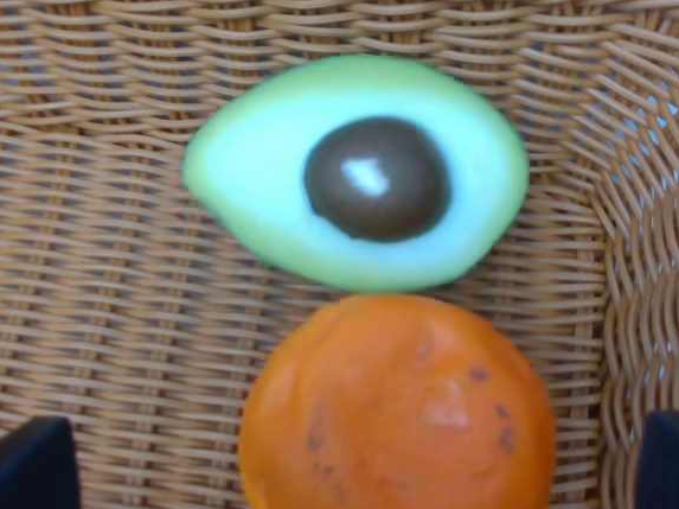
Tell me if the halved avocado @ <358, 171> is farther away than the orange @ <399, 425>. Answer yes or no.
yes
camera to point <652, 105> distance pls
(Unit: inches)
8.1 inches
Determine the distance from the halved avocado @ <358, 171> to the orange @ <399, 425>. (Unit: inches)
2.5 inches
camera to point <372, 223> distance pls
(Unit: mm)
180 millimeters
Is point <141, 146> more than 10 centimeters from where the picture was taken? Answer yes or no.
yes
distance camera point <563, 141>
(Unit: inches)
8.9 inches
